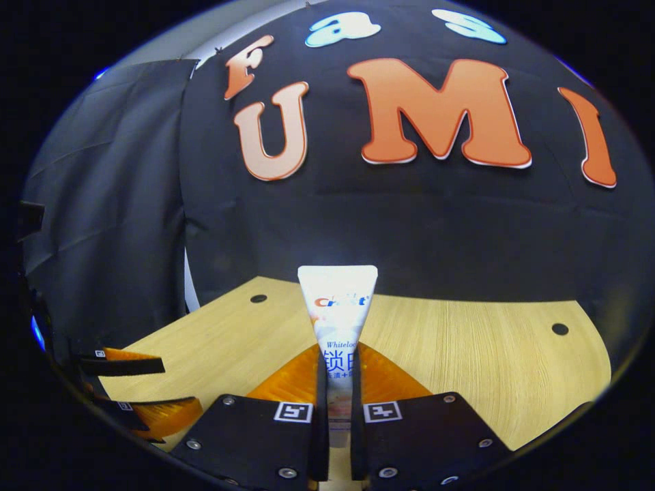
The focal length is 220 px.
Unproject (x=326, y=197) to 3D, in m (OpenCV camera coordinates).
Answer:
(-0.002, -0.130, 0.520)

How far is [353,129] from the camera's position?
41.9cm

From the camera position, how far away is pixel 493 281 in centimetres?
40.0

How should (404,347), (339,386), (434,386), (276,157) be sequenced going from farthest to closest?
1. (276,157)
2. (404,347)
3. (434,386)
4. (339,386)

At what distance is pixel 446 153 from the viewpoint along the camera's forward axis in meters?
0.36

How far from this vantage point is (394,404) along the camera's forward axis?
0.06 m

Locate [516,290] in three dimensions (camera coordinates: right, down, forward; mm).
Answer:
(438, 104, 372)

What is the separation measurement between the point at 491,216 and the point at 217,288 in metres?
0.96

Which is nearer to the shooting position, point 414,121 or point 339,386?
point 339,386

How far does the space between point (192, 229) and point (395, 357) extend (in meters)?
0.88

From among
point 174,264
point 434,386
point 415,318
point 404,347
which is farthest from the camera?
point 174,264

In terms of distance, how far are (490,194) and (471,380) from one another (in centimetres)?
37.2

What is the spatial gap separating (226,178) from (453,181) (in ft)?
2.07

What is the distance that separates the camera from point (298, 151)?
0.50m

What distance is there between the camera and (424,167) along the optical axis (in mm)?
390

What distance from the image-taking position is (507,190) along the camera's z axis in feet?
1.05

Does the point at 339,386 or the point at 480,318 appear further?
the point at 480,318

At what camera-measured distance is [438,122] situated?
331mm

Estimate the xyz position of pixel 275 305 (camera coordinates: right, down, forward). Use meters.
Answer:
(-0.144, 0.185, 0.593)

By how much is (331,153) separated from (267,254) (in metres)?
0.40

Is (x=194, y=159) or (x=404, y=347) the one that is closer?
(x=404, y=347)

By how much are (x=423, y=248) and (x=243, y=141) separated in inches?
22.69

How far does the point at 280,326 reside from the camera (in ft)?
1.54
